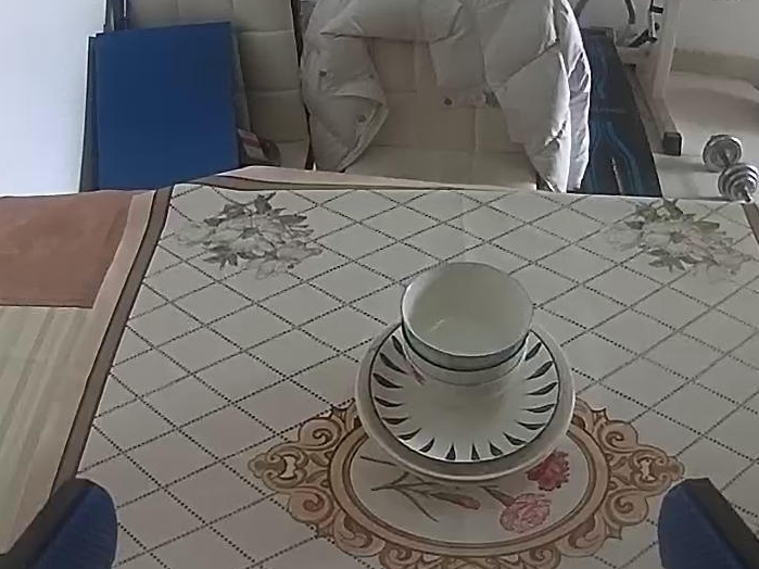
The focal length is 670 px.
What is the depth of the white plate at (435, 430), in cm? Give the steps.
Actual span ≈ 20.1 cm
Opposite edges: (356, 402), (573, 407)
Span in the image = √((573 − 356)² + (407 − 402)²) = 217 px
Distance = focal length × actual span / span in the image = 670 × 20.1 / 217 = 62.1 cm
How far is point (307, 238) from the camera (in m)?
0.823
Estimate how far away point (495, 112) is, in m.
1.338
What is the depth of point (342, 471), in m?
0.608
